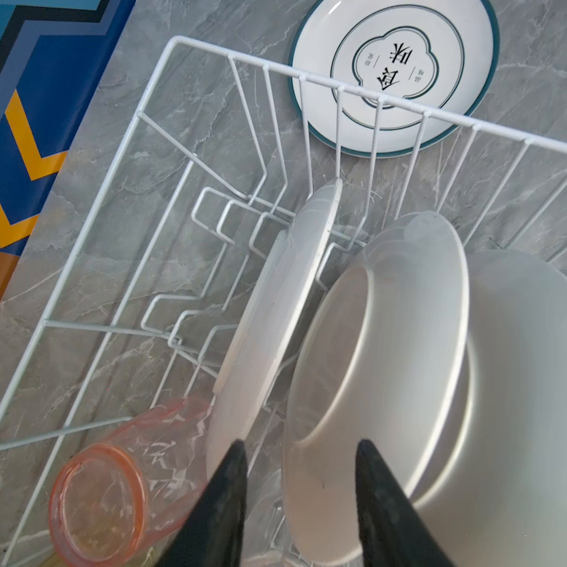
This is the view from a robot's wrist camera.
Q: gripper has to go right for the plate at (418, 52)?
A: yes
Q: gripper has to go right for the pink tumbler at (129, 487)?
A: no
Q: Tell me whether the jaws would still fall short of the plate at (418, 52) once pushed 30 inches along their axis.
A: no
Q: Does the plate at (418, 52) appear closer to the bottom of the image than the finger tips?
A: no
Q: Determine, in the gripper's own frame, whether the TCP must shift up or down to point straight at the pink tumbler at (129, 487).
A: down
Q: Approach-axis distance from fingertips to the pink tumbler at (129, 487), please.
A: 5.0 centimetres
